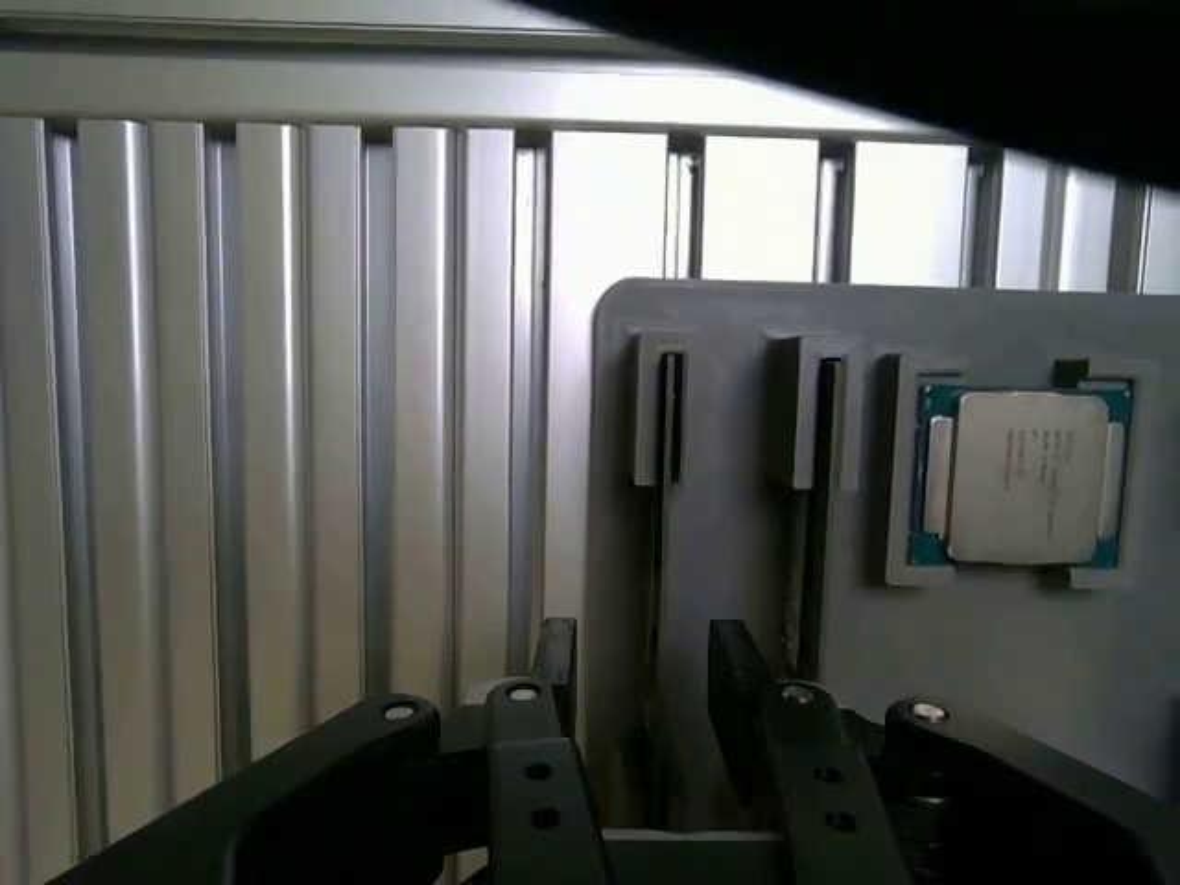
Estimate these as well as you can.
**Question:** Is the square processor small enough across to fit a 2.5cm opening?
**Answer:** No.

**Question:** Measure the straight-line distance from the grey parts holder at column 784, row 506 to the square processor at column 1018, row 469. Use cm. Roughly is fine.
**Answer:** 6

